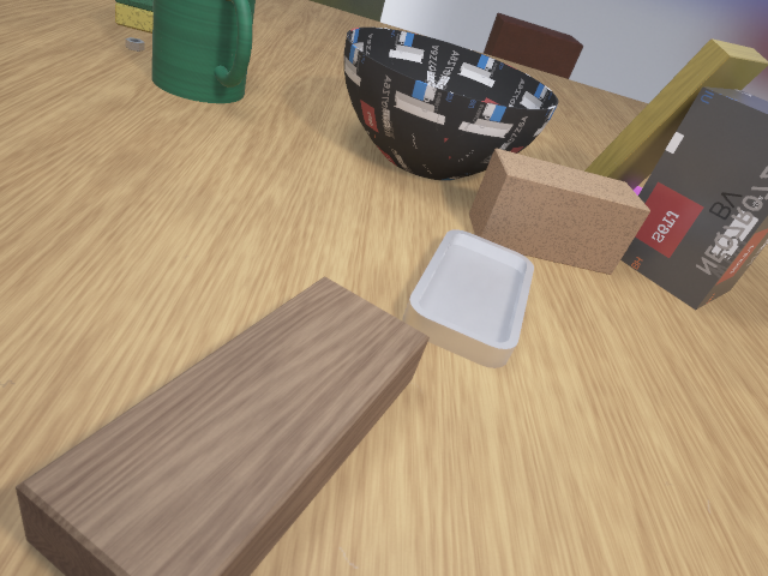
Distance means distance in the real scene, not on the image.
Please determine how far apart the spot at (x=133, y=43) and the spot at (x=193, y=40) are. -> 0.110 m
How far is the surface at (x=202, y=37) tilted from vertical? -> 0 degrees
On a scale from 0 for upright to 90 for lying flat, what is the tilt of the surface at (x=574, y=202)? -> 0 degrees
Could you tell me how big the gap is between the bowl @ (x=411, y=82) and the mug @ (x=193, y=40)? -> 0.062 m
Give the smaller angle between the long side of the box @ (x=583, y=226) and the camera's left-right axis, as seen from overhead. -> 1 degree
